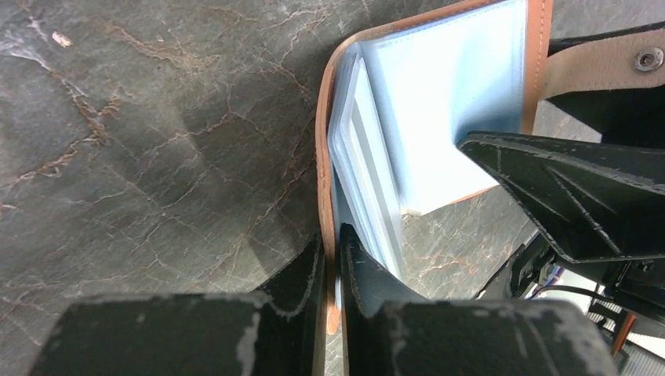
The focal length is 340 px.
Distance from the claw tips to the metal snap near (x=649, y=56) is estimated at 6.0 in.
